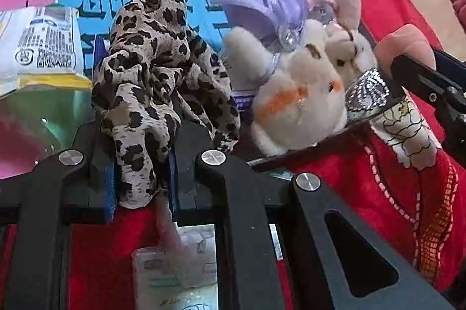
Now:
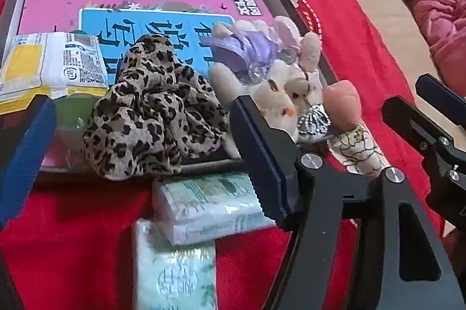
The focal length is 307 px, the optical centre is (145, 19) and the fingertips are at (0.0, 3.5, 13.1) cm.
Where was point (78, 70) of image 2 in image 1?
[37, 51]
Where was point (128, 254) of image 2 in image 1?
[128, 296]
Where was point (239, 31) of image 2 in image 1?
out of view
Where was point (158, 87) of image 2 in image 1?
[166, 57]
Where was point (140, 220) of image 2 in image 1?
[140, 249]
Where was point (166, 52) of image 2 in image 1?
[176, 11]
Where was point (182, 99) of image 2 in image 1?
[182, 81]
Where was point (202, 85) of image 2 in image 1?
[216, 60]
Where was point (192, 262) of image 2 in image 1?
[213, 301]
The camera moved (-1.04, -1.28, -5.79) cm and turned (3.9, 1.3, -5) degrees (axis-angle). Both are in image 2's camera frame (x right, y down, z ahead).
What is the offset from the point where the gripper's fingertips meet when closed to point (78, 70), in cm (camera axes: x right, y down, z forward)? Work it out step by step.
In image 1: (37, 51)
Lens distortion: small
With the camera's turn undone = (37, 51) rotated by (-3.9, -1.3, 5) degrees = (25, 63)
Shift in x = 25 − 78 = -53 px
Pixels from centre = 25 − 145 = -120 px
Depth = (focal length × move right − pixels from centre × move ahead) / shift = (307 × (-1.04) − (-120) × (-5.79)) / (-53) = (-319.28 − 694.8) / (-53) = -1014.08 / (-53) = 19.1 cm
Right of the camera = (x − centre x) × depth / focal length = (78 − 145) × 19.1 / 307 = -4.2 cm
Down from the camera = (y − centre y) × depth / focal length = (70 − 19) × 19.1 / 307 = 3.2 cm
Offset = (right, down, depth) − fingertips = (-4.2, 3.2, 19.1) − (0.0, 3.5, 13.1) = (-4.2, -0.3, 6.0) cm
Would the fingertips close on that exact spot? no
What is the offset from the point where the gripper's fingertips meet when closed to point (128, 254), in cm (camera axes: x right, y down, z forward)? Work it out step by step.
In image 1: (128, 296)
Lens distortion: too large to triangulate
Depth by eye ≈ 15.6 cm
Right of the camera ≈ -1.1 cm
Down from the camera ≈ 15.3 cm
Offset = (right, down, depth) − fingertips = (-1.1, 15.3, 15.6) − (0.0, 3.5, 13.1) = (-1.1, 11.8, 2.5) cm
Would the fingertips close on that exact spot? no
